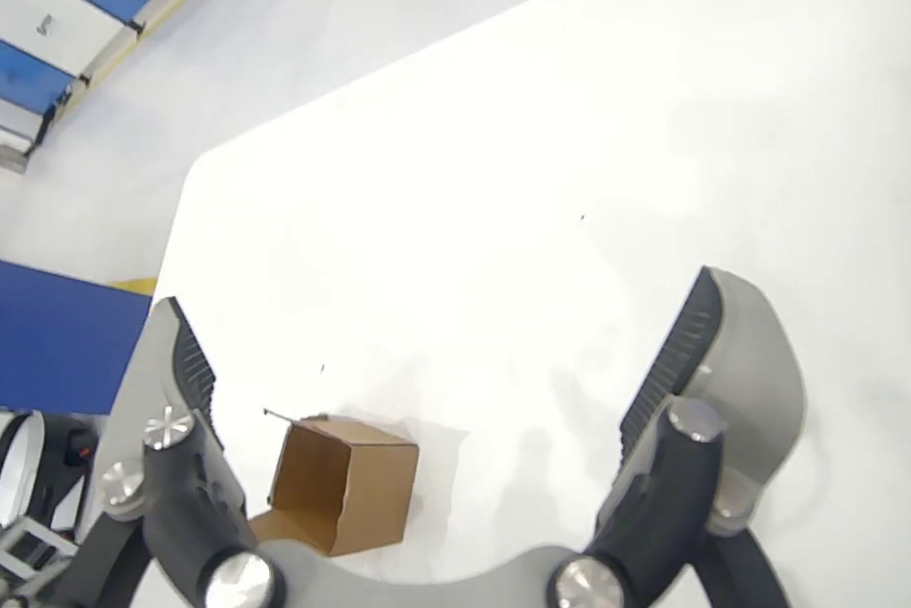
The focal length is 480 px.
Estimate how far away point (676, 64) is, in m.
0.38
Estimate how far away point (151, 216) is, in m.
2.79
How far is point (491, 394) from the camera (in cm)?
38.5
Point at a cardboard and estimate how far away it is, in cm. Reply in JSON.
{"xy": [367, 498], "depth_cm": 36.7}
